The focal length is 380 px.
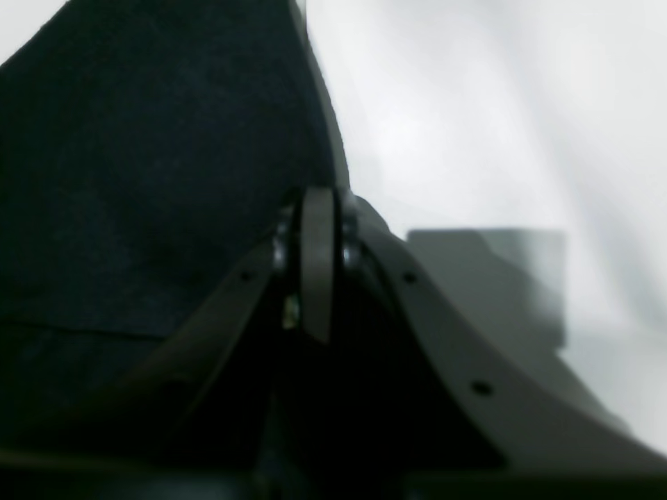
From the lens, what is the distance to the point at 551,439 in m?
0.050

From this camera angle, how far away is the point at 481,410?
54 millimetres

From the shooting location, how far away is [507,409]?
5.4 cm

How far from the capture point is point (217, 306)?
0.078 metres

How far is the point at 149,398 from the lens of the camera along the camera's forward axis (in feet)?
0.183

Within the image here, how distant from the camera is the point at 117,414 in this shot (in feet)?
0.172
